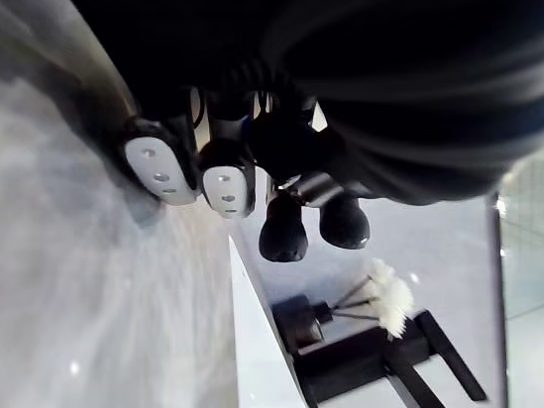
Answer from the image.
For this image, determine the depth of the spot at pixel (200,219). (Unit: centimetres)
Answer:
17.6 cm from the camera.
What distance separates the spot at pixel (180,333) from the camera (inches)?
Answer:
4.5 in, roughly.
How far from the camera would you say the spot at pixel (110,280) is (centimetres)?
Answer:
The spot at pixel (110,280) sits about 7.7 cm away.
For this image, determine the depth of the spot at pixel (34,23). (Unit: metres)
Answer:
Depth: 0.068 m.
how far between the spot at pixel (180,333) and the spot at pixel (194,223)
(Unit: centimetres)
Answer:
6.3 cm or so.
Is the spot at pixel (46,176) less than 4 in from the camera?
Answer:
Yes.
